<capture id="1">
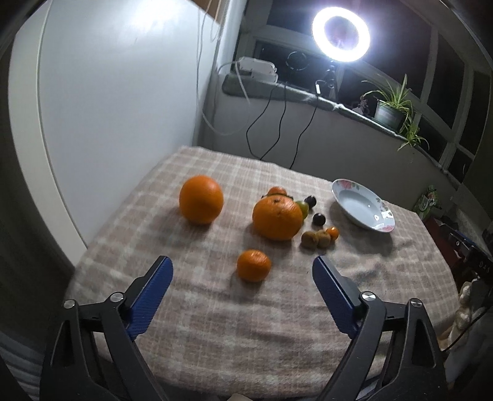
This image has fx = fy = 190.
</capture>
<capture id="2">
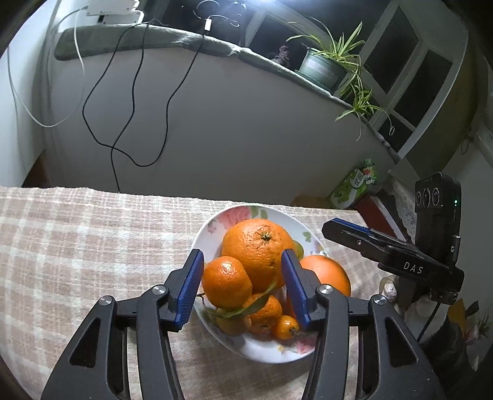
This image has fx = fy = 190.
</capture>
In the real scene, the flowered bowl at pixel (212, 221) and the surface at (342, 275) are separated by 5 in, point to point.
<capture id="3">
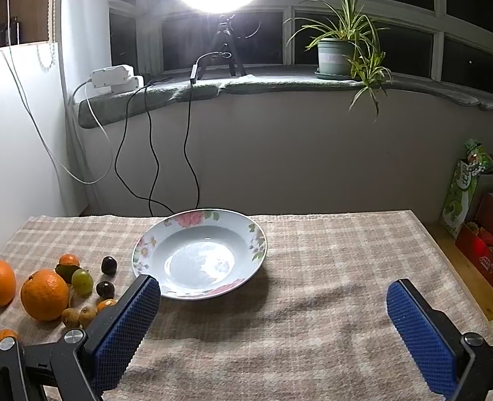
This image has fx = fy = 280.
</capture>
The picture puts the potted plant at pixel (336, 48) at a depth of 24 in.
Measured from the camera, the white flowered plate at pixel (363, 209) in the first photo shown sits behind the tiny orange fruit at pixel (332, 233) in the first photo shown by 4 in.
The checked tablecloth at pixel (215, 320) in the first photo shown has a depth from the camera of 7 in.
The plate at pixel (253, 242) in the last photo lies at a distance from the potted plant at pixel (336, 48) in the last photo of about 22 in.
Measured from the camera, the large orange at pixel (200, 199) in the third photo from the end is 10 in away.
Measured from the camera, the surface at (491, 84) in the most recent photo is 47 in away.
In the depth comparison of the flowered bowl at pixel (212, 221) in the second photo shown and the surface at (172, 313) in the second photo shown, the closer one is the surface at (172, 313) in the second photo shown.
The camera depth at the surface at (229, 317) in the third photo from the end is 7 in.
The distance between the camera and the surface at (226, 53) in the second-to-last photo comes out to 12 in.
